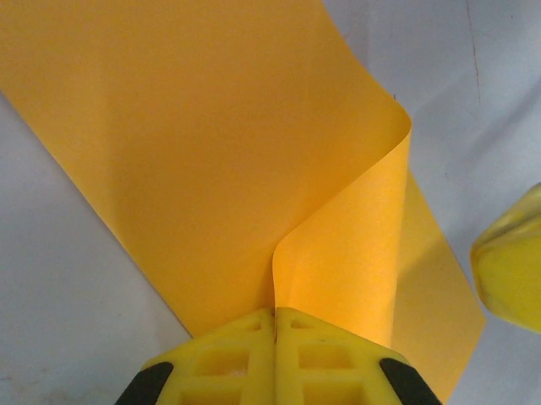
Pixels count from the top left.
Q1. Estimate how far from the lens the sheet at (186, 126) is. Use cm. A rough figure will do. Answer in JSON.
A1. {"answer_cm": 9}

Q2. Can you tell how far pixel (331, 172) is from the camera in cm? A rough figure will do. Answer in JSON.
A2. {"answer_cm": 11}

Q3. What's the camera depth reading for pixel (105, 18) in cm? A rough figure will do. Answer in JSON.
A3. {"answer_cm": 8}

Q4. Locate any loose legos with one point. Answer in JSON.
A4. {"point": null}

